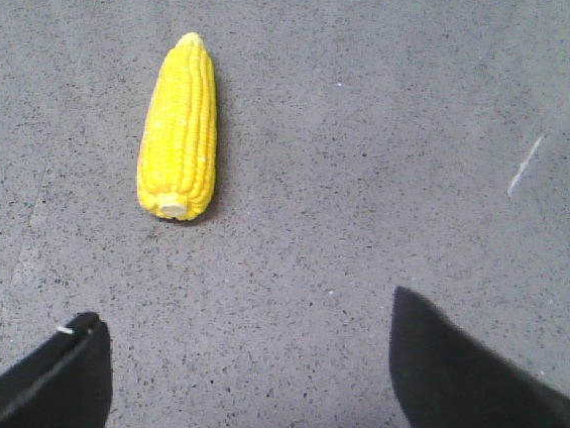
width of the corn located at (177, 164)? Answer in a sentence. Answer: To fit around the corn located at (177, 164), the fingers should spread 48 millimetres.
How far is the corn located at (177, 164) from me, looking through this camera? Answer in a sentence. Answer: Relative to the camera, the corn located at (177, 164) sits at a depth of 316 millimetres.
